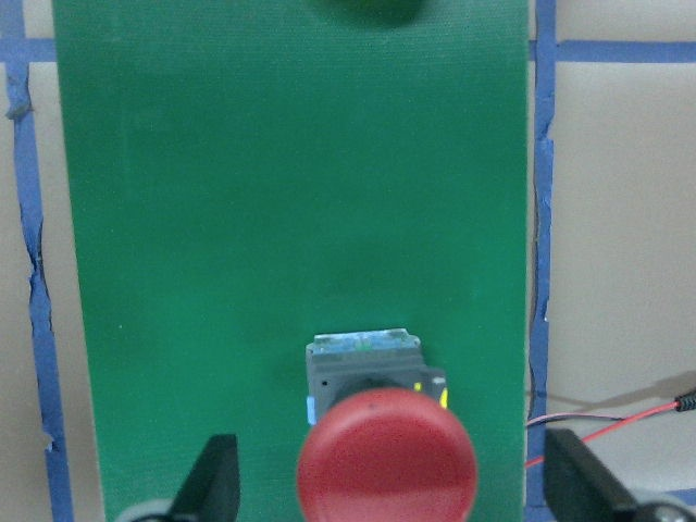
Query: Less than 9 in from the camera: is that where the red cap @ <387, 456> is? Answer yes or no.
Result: Yes
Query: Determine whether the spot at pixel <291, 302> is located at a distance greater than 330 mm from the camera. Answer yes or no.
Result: No
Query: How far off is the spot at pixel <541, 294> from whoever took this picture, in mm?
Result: 252 mm
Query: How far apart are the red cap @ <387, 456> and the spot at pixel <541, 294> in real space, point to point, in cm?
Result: 14.2 cm
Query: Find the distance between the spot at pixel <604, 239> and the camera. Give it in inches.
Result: 9.9 in
